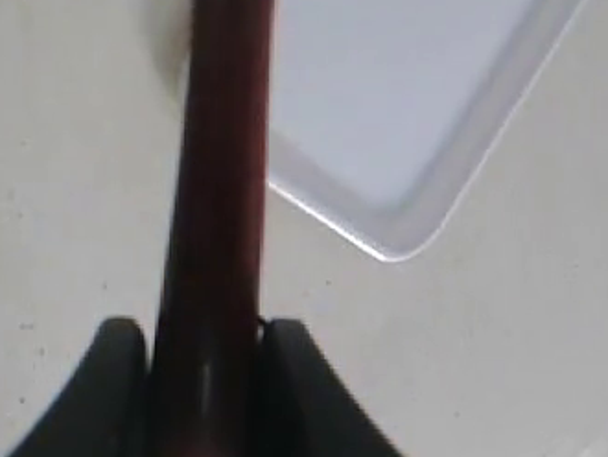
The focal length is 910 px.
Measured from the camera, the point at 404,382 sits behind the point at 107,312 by 173 mm.
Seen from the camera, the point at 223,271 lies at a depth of 106 mm.
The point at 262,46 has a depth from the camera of 101 mm.
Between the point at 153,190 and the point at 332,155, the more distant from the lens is the point at 332,155.
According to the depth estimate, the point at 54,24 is 283 mm from the camera.
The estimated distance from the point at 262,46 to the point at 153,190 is 245 mm.
